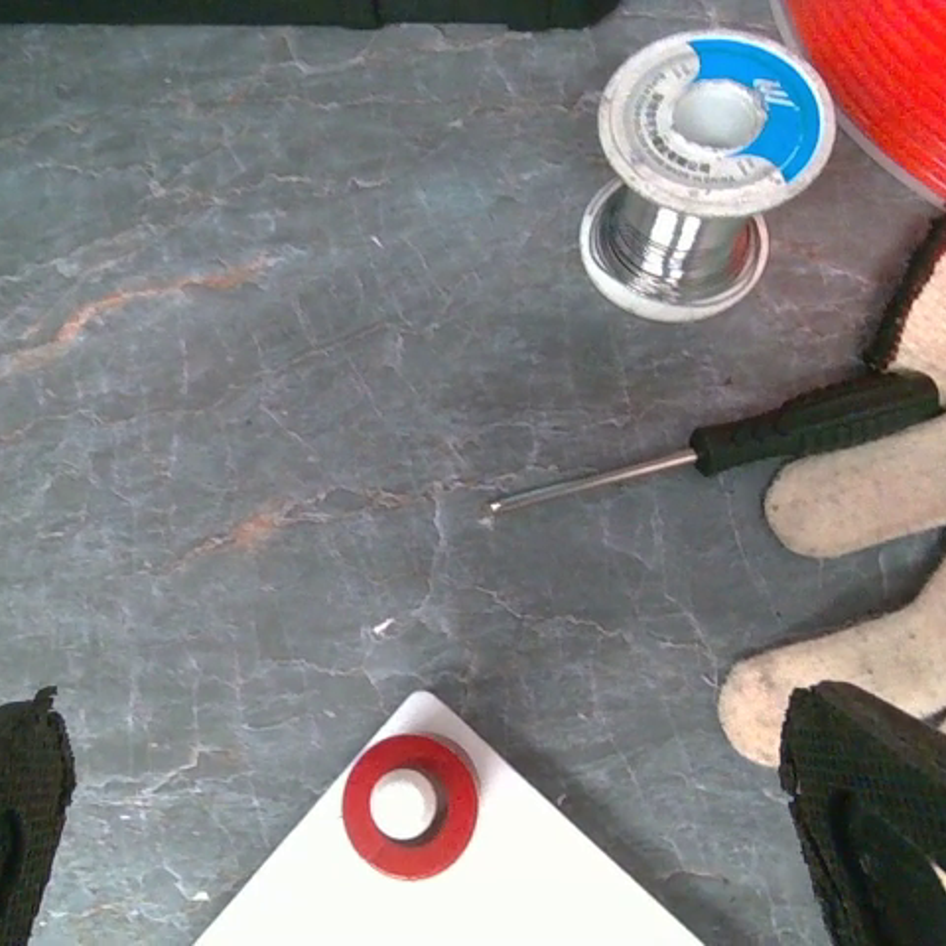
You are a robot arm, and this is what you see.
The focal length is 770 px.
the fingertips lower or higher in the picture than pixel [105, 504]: lower
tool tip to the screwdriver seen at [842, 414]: 19.5 cm
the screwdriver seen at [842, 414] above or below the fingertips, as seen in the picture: above
